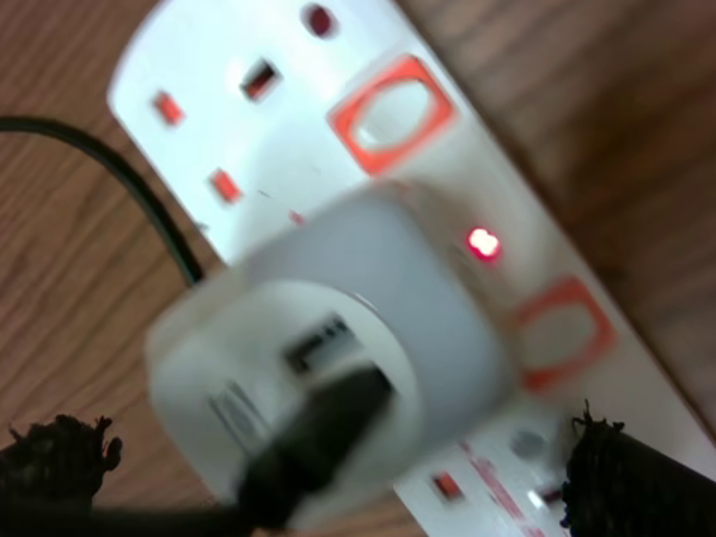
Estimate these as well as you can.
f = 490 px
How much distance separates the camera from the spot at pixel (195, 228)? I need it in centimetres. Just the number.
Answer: 14.8
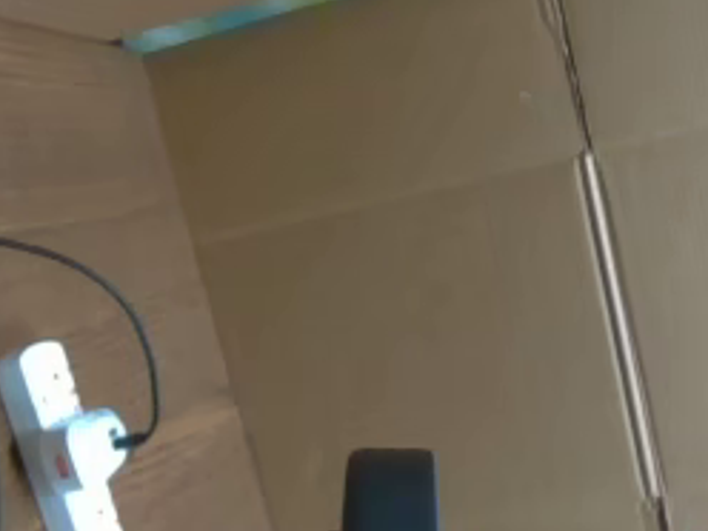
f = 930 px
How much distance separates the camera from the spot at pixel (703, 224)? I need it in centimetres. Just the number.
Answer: 92.7
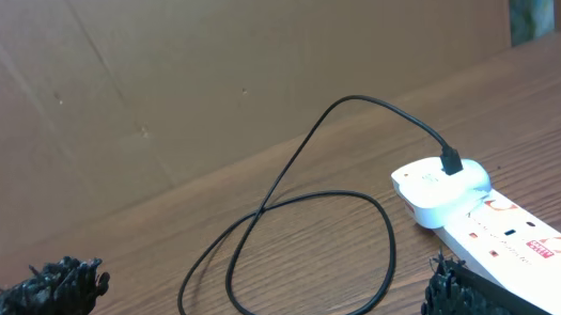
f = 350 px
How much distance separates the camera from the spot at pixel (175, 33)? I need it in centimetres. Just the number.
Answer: 54.7
